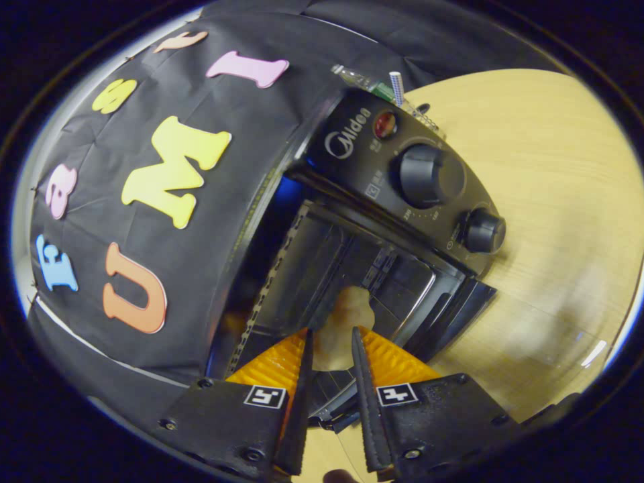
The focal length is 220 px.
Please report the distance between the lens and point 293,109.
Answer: Estimated at 568 millimetres.
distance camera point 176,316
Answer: It's 538 millimetres away.
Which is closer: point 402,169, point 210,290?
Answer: Point 402,169 is the nearer one.
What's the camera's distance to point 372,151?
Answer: Close to 91 millimetres.
